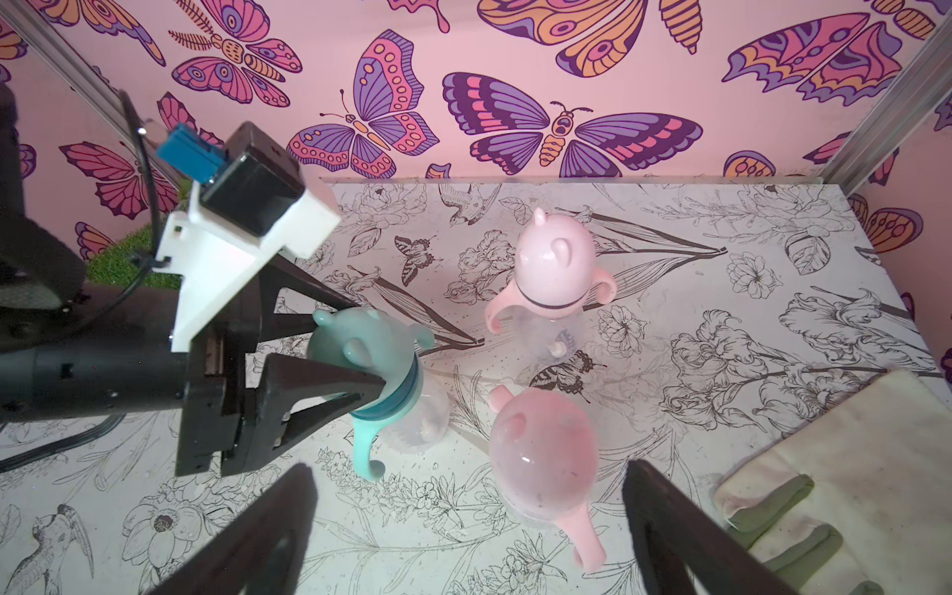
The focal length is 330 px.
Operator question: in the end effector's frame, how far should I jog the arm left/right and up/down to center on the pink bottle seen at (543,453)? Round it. right 0.04 m, down 0.06 m
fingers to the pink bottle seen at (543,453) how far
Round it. 0.10 m
